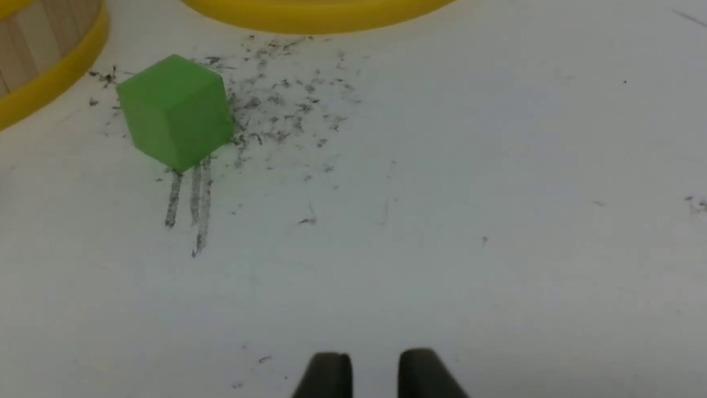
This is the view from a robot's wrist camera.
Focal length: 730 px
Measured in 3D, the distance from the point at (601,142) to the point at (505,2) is 13.9 cm.
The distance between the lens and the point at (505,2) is 44.2 cm.
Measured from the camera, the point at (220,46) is 41.9 cm away.
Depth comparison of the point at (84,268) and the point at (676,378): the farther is the point at (84,268).
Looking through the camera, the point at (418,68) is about 39.4 cm away.
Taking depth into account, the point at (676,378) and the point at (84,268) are 22.4 cm apart.
